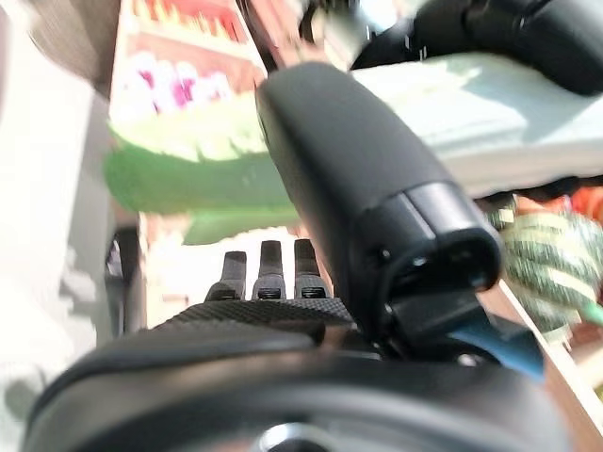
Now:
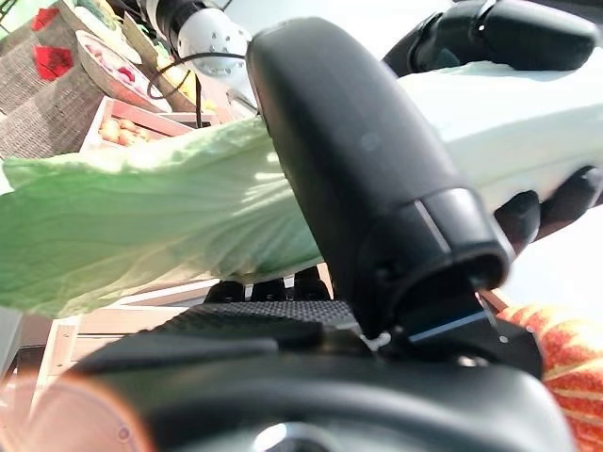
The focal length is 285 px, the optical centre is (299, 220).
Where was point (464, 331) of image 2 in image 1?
on the gripper
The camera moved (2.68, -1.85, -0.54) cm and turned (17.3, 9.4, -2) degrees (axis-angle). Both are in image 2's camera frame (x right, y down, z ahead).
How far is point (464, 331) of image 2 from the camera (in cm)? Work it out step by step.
In image 1: it moves with the camera, so can't triangulate
Depth ≈ 5.8 cm
